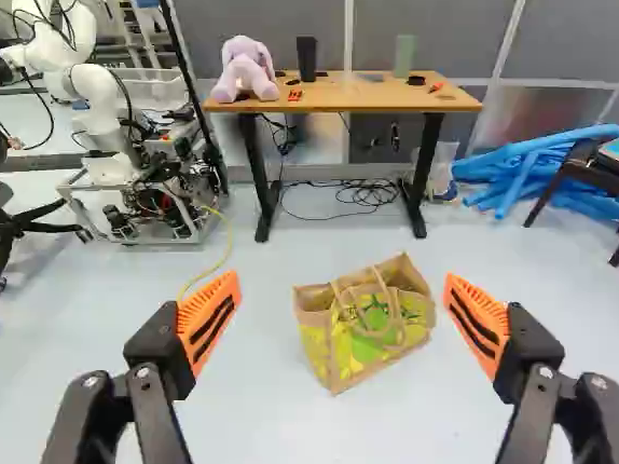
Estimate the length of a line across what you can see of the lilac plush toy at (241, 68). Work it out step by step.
Actual size: about 22.8 cm
Edges: (240, 34), (243, 93)
Apparent size = sqrt((243 - 240)^2 + (93 - 34)^2) = 59 px
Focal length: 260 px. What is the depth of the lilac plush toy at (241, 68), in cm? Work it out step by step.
Depth = focal length * actual size / apparent size = 260 * 22.8 / 59 = 100.5 cm
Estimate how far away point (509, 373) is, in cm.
11.3
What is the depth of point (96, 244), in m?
1.385
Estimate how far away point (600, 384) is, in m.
0.097
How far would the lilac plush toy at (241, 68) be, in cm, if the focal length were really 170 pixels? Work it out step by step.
Depth = focal length * actual size / apparent size = 170 * 22.8 / 59 = 65.7 cm
